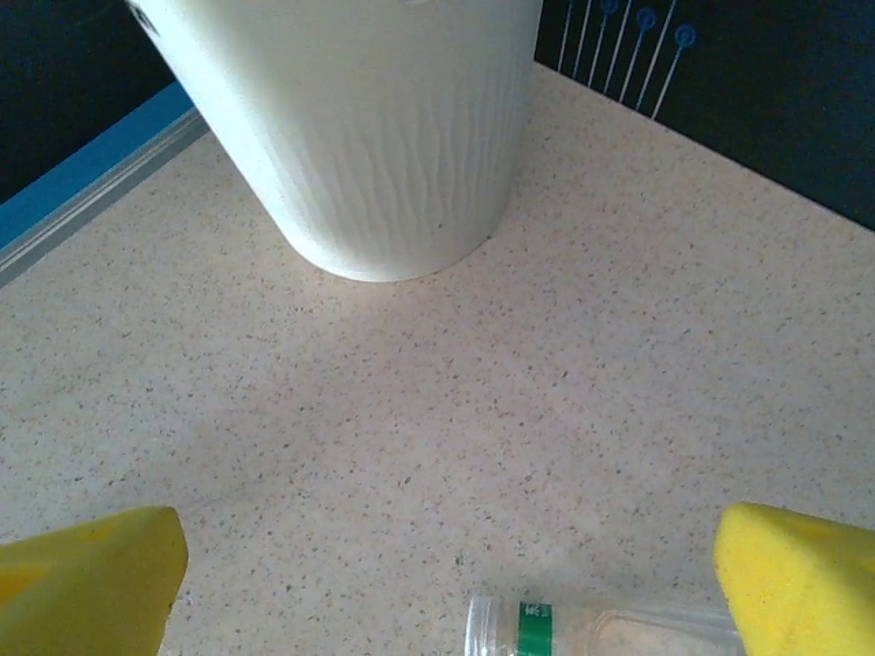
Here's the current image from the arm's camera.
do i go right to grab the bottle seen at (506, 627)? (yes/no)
yes
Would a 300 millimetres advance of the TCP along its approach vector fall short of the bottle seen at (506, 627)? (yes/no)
no
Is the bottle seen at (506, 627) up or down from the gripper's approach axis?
down
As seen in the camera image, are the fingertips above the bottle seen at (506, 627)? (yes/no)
yes
